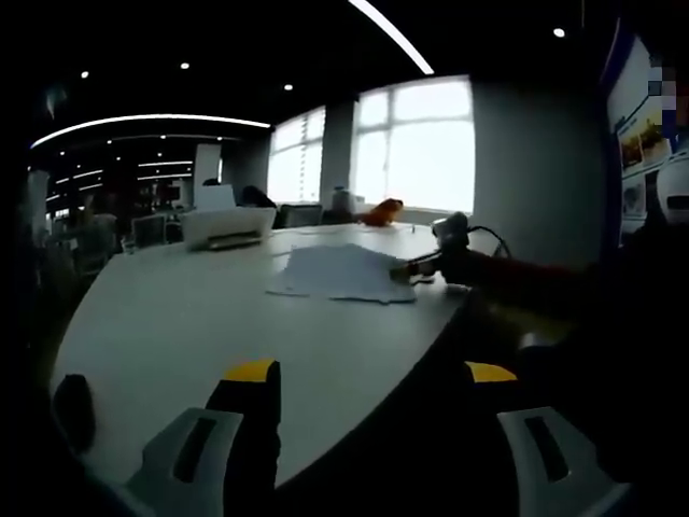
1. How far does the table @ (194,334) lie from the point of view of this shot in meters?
0.23 m
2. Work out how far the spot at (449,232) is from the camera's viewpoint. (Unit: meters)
0.43 m
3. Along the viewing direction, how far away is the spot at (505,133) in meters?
1.78 m
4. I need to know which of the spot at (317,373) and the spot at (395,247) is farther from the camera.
the spot at (395,247)
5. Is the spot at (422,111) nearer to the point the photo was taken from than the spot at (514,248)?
nope
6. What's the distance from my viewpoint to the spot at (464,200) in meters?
2.23 m
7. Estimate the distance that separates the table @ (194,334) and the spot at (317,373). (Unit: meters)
0.18 m
